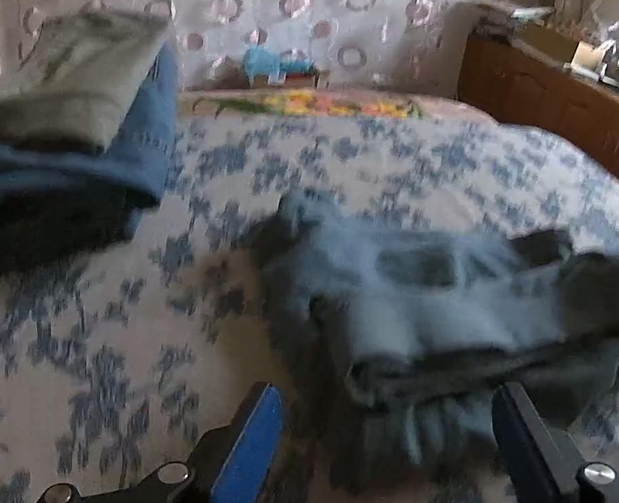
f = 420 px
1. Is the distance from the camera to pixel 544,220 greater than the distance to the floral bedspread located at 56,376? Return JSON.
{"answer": true}
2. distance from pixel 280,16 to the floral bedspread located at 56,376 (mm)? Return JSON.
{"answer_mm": 1942}
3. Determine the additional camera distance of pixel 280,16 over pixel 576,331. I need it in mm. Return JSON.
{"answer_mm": 1578}
